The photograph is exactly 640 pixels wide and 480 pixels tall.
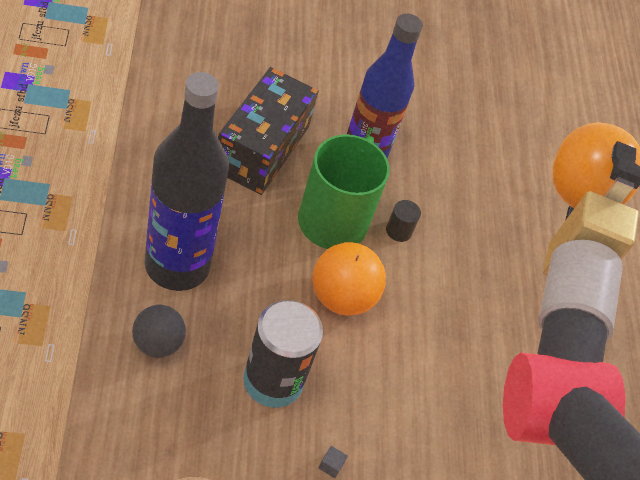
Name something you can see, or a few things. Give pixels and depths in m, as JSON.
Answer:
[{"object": "block", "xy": [333, 461], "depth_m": 1.079}, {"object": "ball", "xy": [159, 331], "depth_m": 1.091}]

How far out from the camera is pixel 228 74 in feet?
4.556

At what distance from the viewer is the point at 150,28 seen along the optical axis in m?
1.410

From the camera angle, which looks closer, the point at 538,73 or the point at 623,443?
the point at 623,443

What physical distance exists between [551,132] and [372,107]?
32.1 centimetres

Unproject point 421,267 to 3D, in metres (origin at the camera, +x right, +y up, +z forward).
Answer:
(0.123, -0.033, 1.267)

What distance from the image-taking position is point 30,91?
2.434m

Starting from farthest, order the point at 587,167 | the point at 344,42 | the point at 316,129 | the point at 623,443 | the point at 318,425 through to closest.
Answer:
1. the point at 344,42
2. the point at 316,129
3. the point at 318,425
4. the point at 587,167
5. the point at 623,443

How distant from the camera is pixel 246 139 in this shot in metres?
1.237

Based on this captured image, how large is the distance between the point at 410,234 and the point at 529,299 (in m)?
0.164

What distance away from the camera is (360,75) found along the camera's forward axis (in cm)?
143.3

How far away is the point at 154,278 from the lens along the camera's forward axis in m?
1.180

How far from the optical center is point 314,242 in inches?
49.45

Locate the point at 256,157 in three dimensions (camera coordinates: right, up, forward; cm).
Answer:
(-7.5, 9.7, 123.5)

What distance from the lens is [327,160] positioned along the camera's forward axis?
124.3 cm

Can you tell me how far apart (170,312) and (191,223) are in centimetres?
10.0

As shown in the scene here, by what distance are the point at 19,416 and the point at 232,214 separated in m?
0.931

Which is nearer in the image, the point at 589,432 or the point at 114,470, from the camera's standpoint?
the point at 589,432
